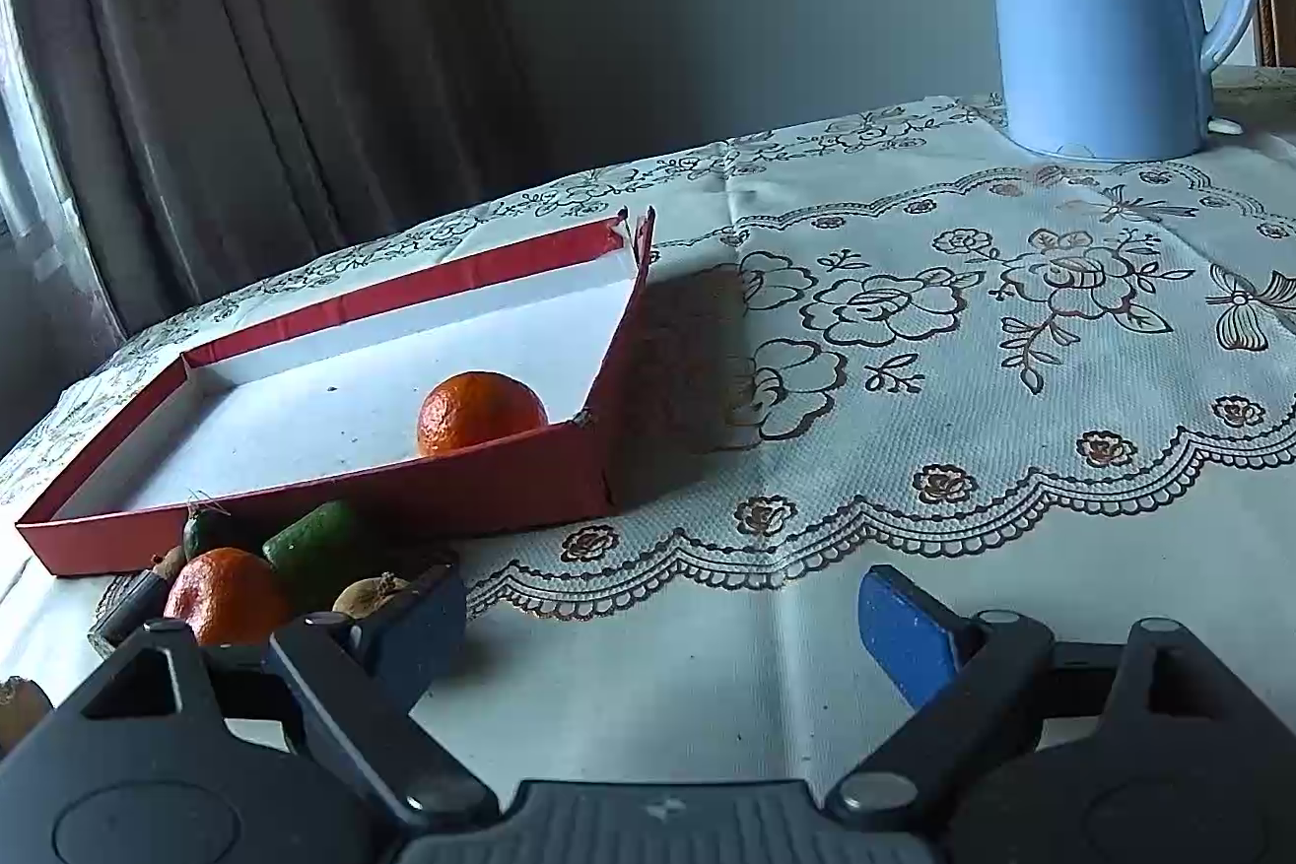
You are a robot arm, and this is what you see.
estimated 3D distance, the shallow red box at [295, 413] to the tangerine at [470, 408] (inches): 7
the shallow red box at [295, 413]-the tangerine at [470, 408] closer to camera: tangerine
